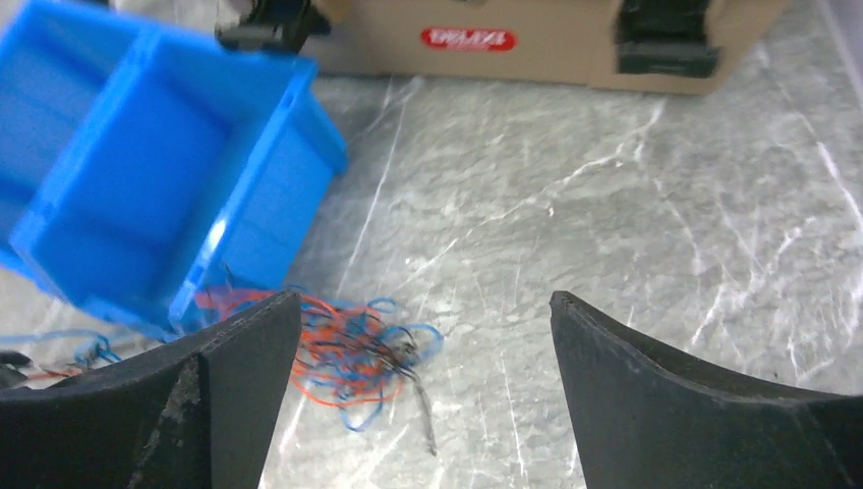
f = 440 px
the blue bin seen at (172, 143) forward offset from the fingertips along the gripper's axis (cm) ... 24
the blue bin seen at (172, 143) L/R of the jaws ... left
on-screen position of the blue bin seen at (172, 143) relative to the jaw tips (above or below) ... above
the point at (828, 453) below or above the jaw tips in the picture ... below
